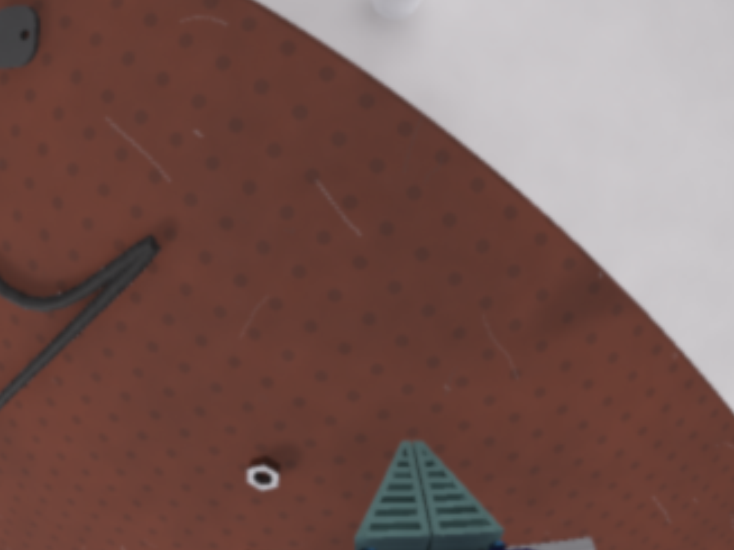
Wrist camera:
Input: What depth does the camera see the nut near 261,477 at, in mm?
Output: 203 millimetres
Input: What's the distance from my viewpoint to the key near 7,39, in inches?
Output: 5.4 inches
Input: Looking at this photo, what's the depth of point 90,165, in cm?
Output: 15.7 centimetres
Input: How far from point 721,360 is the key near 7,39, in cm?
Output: 156.7 centimetres
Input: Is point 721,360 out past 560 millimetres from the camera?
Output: Yep
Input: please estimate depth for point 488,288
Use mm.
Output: 176 millimetres
